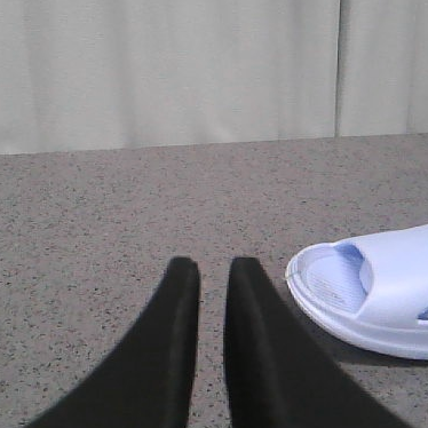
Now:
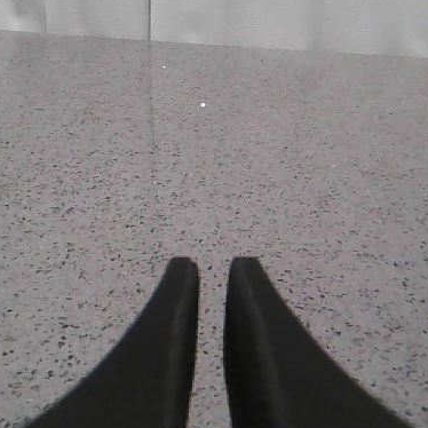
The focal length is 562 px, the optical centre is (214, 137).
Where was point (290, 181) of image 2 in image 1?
[98, 332]
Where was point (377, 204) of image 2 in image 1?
hidden
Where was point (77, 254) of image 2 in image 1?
out of view
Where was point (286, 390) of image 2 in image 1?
on the gripper
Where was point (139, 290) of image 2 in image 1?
out of view
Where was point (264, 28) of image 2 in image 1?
[80, 131]
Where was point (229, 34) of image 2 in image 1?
[45, 141]
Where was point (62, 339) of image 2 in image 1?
out of view
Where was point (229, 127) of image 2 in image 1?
[42, 270]
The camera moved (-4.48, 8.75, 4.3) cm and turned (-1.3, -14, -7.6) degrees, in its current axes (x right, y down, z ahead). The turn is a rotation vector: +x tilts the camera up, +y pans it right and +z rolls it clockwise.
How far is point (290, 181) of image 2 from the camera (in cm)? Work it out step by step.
Match in image 1: (98, 332)
Lens distortion: small
Without the rotation = (98, 332) rotated by (1.3, 14, 7.6) degrees = (214, 306)
Disparity in y = 306 − 181 = 125 px
Pixels from centre = 306 − 137 = 169 px
Depth = (focal length × move down − pixels from centre × move ahead) ÷ disparity = (562 × 8.75 − 169 × 4.3) ÷ 125 = (4917.5 − 726.7) ÷ 125 = 4190.8 ÷ 125 = 33.5 cm
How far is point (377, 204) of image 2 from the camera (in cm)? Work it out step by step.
Match in image 1: hidden, so can't triangulate
Estimated depth ≈ 32.0 cm
